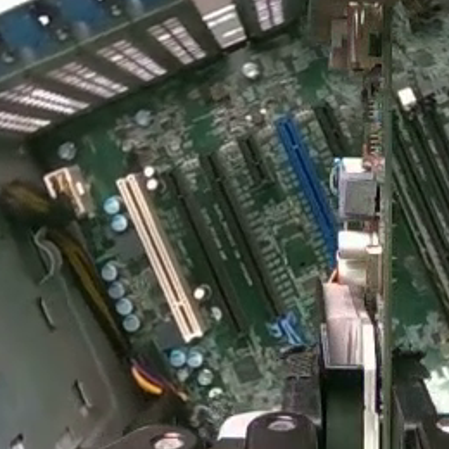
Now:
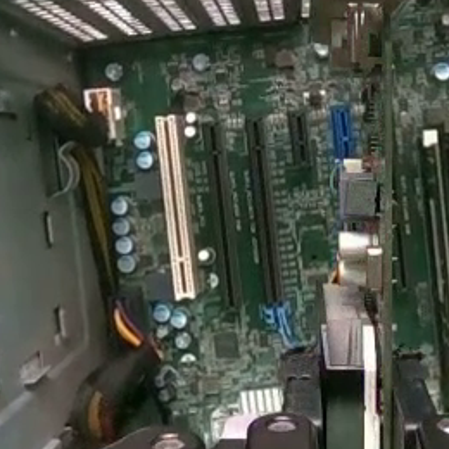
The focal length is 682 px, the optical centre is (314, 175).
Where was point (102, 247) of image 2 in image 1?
[105, 315]
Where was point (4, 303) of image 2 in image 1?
[19, 391]
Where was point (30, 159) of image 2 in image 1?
[8, 255]
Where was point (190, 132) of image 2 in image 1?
[153, 184]
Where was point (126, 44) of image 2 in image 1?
[71, 122]
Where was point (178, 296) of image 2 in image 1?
[187, 337]
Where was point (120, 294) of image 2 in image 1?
[133, 352]
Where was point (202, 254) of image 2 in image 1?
[198, 293]
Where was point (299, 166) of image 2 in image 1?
[262, 185]
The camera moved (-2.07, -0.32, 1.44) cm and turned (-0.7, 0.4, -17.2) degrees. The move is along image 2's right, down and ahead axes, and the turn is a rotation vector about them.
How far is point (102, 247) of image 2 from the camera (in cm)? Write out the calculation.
Match in image 1: (105, 315)
Lens distortion: small
Without the rotation = (105, 315) rotated by (0.7, -0.4, 17.2) degrees = (69, 238)
Disparity in x = 69 - 102 = -33 px
Pixels from centre = 69 - 314 = -245 px
Depth = (focal length * move right - pixels from centre * move ahead) / disparity = (682 * (-2.07) - (-245) * 1.44) / (-33) = (-1411.74 - (-352.8)) / (-33) = -1058.94 / (-33) = 32.1 cm
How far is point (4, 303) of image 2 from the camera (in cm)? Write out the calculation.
Match in image 1: (19, 391)
Lens distortion: small
Without the rotation = (19, 391) rotated by (0.7, -0.4, 17.2) degrees = (-35, 285)
Disparity in x = -35 - 4 = -39 px
Pixels from centre = -35 - 314 = -349 px
Depth = (focal length * move right - pixels from centre * move ahead) / disparity = (682 * (-2.07) - (-349) * 1.44) / (-39) = (-1411.74 - (-502.56)) / (-39) = -909.18 / (-39) = 23.3 cm
